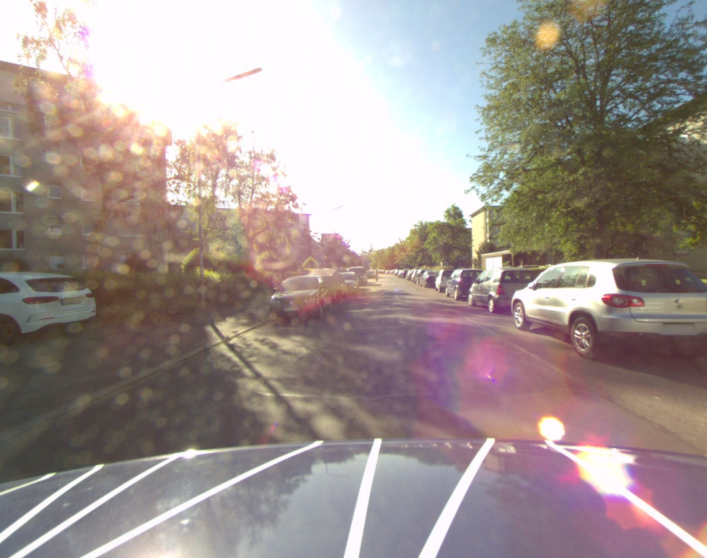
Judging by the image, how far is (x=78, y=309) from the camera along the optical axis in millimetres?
8606

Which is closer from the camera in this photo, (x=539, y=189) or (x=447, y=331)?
(x=447, y=331)

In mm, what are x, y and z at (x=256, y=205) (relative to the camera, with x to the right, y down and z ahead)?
(-8973, -6975, 32367)

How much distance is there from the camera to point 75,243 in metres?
27.2

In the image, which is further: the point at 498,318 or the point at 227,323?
the point at 227,323

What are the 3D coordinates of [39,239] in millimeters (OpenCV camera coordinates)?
(-22750, -2931, 26282)

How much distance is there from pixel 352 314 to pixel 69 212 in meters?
26.5

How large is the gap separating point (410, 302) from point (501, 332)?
25.0 feet

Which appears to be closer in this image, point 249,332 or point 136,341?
point 136,341

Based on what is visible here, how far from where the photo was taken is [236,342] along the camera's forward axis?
858cm

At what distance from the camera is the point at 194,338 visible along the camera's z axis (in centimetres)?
898

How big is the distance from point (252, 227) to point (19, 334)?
86.6 feet

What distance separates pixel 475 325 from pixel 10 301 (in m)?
10.8

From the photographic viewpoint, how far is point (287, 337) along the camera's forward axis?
8.73 meters

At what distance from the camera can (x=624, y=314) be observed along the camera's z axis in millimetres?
4633

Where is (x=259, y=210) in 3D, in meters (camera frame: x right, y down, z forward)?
(-8.91, -6.65, 32.98)

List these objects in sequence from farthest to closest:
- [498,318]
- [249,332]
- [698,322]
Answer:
[498,318], [249,332], [698,322]

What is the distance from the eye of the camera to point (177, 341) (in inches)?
340

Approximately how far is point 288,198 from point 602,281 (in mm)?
35602

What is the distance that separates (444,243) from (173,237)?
51.4 m

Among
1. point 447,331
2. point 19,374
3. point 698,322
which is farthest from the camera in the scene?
point 447,331

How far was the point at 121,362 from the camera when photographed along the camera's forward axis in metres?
6.88

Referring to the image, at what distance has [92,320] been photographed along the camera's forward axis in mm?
8974
